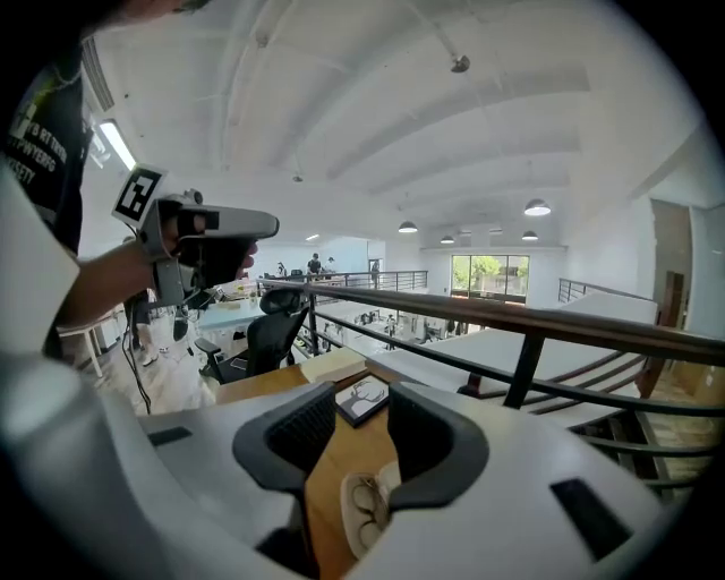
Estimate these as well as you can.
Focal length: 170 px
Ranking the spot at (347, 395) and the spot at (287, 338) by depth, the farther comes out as the spot at (287, 338).
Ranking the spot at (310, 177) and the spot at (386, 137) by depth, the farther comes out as the spot at (310, 177).
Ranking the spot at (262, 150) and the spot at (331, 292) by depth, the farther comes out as the spot at (262, 150).
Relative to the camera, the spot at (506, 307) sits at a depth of 411mm.
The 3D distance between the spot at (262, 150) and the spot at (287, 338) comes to 3600mm.
